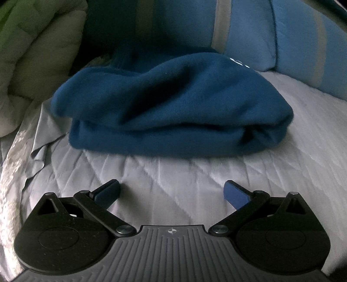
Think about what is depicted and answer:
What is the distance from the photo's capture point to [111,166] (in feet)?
0.502

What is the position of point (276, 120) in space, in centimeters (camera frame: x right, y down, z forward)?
(9.1, -2.1, 11.8)

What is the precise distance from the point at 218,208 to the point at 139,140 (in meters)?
0.091

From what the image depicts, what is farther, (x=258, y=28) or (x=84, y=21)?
(x=258, y=28)

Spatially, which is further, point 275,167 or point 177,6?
point 177,6

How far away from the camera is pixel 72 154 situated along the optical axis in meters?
0.159

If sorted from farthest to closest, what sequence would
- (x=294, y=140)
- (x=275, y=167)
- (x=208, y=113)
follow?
(x=294, y=140) → (x=275, y=167) → (x=208, y=113)

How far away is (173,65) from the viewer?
12.2cm

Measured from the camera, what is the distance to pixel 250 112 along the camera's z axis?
119mm

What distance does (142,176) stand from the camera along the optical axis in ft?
0.479

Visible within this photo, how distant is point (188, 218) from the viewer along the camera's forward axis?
0.393 feet

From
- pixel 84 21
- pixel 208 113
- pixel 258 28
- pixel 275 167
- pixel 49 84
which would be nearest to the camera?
pixel 208 113

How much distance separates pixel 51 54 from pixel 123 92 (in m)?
0.275

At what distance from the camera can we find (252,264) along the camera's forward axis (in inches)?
1.47

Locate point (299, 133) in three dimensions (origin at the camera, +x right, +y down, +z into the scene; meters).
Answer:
(0.204, -0.018, 0.198)

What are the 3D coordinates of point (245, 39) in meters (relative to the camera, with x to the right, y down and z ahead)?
(0.197, -0.283, 0.329)

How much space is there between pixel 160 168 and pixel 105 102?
3.16 inches

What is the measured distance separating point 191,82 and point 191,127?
3.7 centimetres

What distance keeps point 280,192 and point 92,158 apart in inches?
7.91

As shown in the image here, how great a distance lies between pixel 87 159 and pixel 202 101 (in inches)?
5.16

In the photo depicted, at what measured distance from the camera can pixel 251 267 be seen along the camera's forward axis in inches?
1.42

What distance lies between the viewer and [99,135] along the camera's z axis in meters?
0.141
